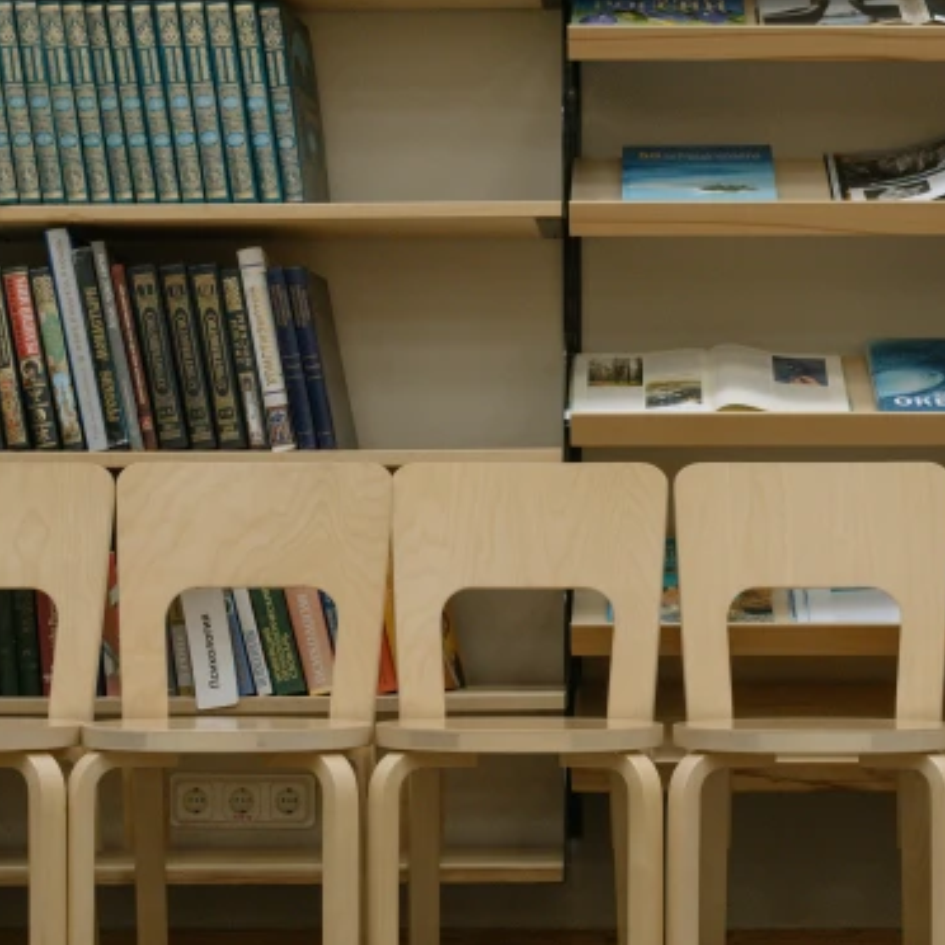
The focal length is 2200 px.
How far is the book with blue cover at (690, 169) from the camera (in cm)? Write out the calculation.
Edge pixels: (621, 172), (775, 172)
True span ≈ 24.3 cm
Span in pixels = 775 - 621 = 154 px
Distance = focal length · true span / span in pixels = 2200 · 24.3 / 154 = 347.1 cm
